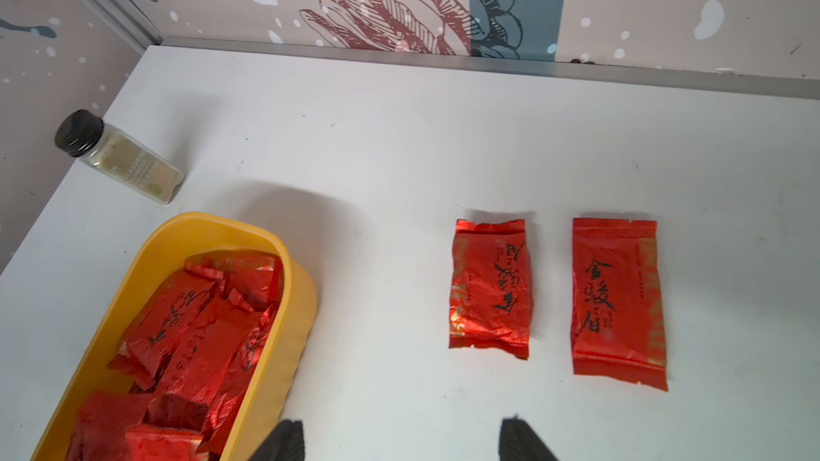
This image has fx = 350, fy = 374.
In an unaltered print of this photo, which half, right or left, should you tell a friend to check for the part of the shallow yellow-orange plastic storage box at (x=192, y=233)?
Left

If you swept your gaze across the photo from one side edge to the other, which edge, left or right, should you start from to reach the spice jar as late as possible?
Right

If the photo were mistakenly rotated 180 degrees and then flipped left-to-right, which side of centre would the shallow yellow-orange plastic storage box at (x=192, y=233) be on, right or left?
Left

